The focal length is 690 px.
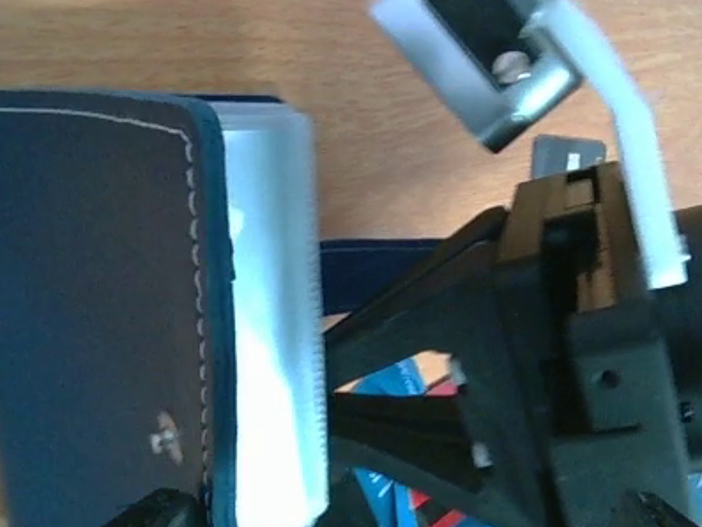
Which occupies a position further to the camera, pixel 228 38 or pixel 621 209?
pixel 228 38

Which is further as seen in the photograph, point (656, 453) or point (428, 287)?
point (428, 287)

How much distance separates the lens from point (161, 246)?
0.313ft

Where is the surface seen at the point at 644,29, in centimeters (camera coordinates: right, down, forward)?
(13.2, -10.5, 30.4)

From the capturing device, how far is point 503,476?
0.467 feet

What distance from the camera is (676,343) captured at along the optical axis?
122 millimetres

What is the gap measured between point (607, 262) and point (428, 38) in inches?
1.98

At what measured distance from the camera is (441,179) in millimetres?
228

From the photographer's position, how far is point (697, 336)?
120mm

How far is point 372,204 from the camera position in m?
0.21

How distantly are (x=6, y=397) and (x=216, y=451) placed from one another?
6.7cm

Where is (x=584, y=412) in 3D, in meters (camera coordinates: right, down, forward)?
(0.038, 0.025, 0.111)

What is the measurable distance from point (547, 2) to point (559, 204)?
0.173 ft

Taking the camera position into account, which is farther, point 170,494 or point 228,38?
point 228,38

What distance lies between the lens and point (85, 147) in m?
0.10

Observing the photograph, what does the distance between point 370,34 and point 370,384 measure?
0.347ft

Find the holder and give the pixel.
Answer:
(76, 306)

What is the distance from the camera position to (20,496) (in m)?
0.14
